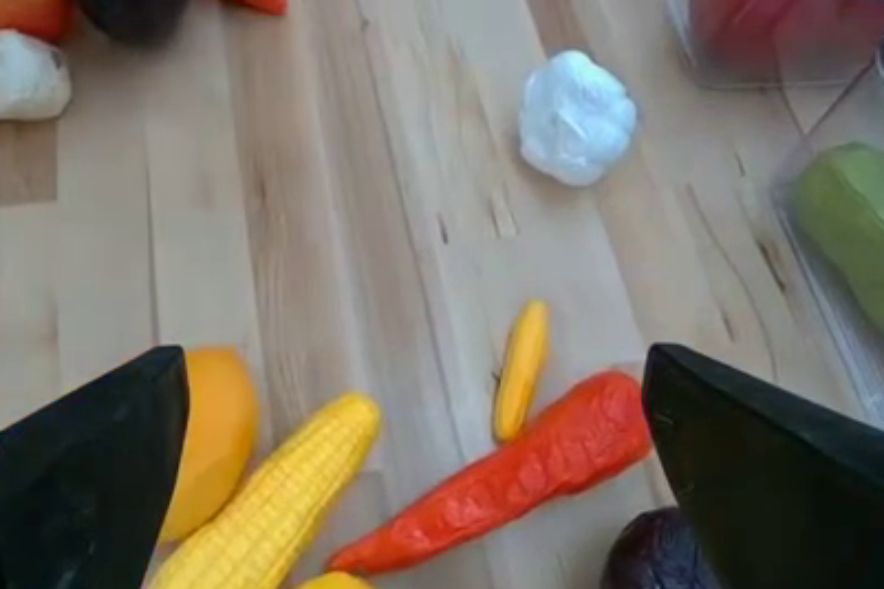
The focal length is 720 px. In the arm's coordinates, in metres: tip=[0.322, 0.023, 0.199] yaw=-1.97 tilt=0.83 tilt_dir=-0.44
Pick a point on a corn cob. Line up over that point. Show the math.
Corn cob: at (221, 574)
Where the gripper would land: (349, 531)
Offset right in the image ~ -0.046 m
Offset up in the image ~ -0.019 m
Image right, in the arm's axes = (cos(yaw), sin(yaw)) = (cos(-1.97), sin(-1.97)) = (-0.389, -0.921)
Image up, in the arm's axes = (-sin(yaw), cos(yaw)) = (0.921, -0.389)
Move = offset right * image right + offset up * image up = -0.046 * (-0.389, -0.921) + (-0.019) * (0.921, -0.389) = (0.000, 0.050) m
New position = tip + move = (0.322, 0.023) + (0.000, 0.050) = (0.322, 0.073) m
Length of the move = sqrt(0.000**2 + 0.050**2) = 0.050 m
Lined up before the move (within 0.02 m)? 0.050 >= 0.02, so no
